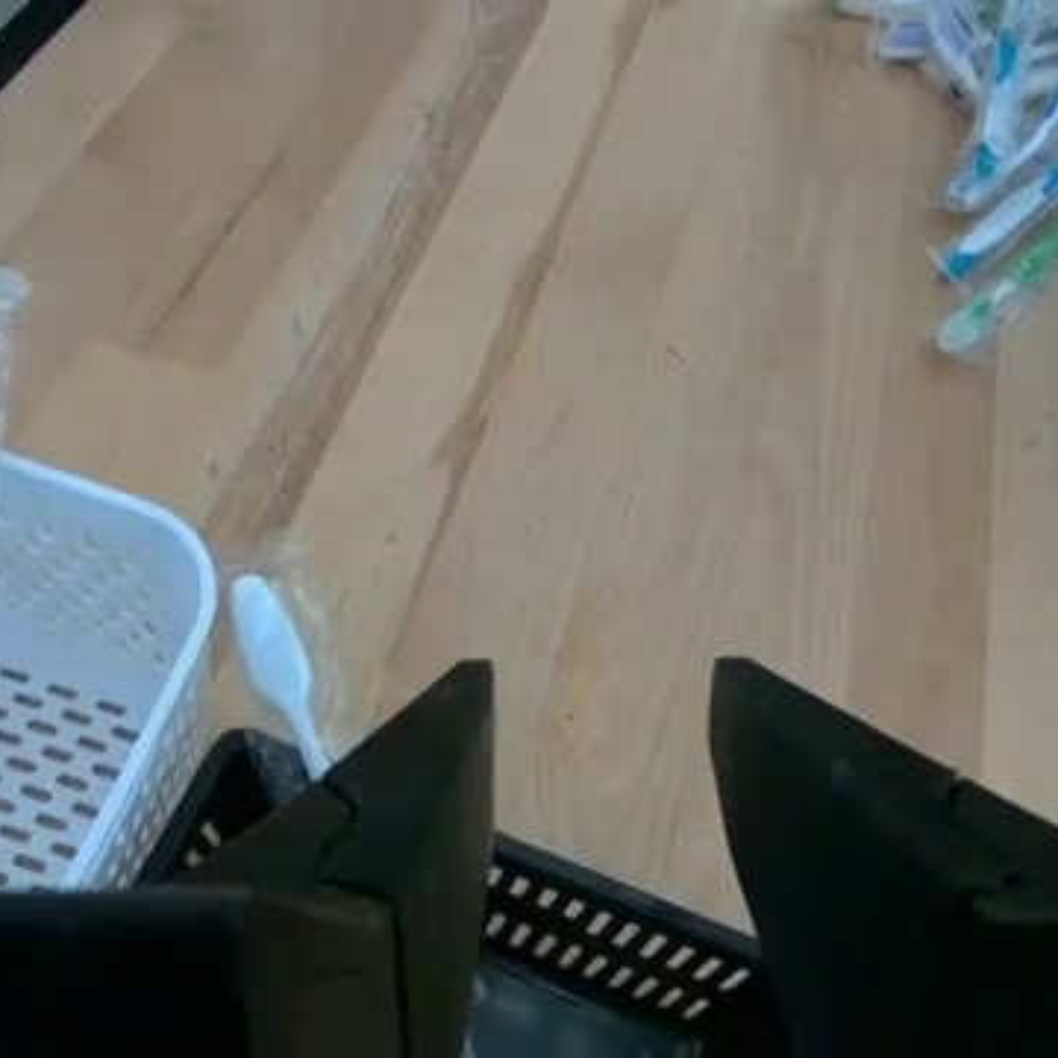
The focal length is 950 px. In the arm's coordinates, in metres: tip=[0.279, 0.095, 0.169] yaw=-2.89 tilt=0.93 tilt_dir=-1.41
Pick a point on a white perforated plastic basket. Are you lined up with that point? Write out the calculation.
White perforated plastic basket: pixel (121, 636)
Going straight down, the gripper lands at: (468, 944)
Gap right in the image ≈ -0.098 m
Gap up in the image ≈ 0.070 m
Image right, in the arm's axes = (cos(yaw), sin(yaw)) = (cos(-2.89), sin(-2.89)) = (-0.969, -0.249)
Image up, in the arm's axes = (-sin(yaw), cos(yaw)) = (0.249, -0.969)
Move = gap right × image right + gap up × image up = -0.098 × (-0.969, -0.249) + 0.070 × (0.249, -0.969) = (0.112, -0.043) m
Target = tip + move = (0.279, 0.095) + (0.112, -0.043) = (0.391, 0.052) m
Length of the move = √(0.112² + (-0.043)²) = 0.120 m
Lined up (within 0.02 m)? 0.120 ≥ 0.02, so no
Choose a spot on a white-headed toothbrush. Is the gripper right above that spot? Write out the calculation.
White-headed toothbrush: pixel (283, 659)
Going straight down, the gripper lands at: (468, 944)
Gap right in the image ≈ -0.049 m
Gap up in the image ≈ 0.048 m
Image right, in the arm's axes = (cos(yaw), sin(yaw)) = (cos(-2.89), sin(-2.89)) = (-0.969, -0.249)
Image up, in the arm's axes = (-sin(yaw), cos(yaw)) = (0.249, -0.969)
Move = gap right × image right + gap up × image up = -0.049 × (-0.969, -0.249) + 0.048 × (0.249, -0.969) = (0.059, -0.034) m
Target = tip + move = (0.279, 0.095) + (0.059, -0.034) = (0.338, 0.061) m
Length of the move = √(0.059² + (-0.034)²) = 0.068 m
Lined up (within 0.02 m)? 0.068 ≥ 0.02, so no
